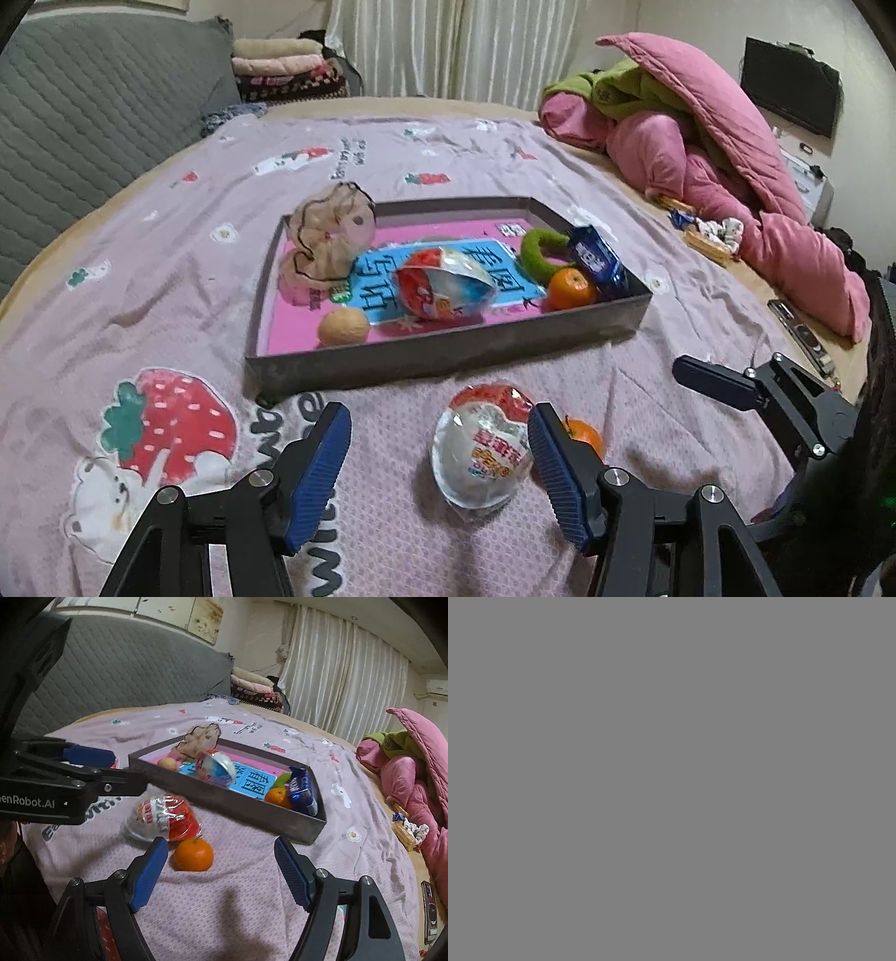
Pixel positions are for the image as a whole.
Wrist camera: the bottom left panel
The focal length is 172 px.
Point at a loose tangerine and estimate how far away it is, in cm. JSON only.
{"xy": [193, 854], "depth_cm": 14.5}
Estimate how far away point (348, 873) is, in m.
0.16
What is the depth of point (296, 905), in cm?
12.6
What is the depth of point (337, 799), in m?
0.32
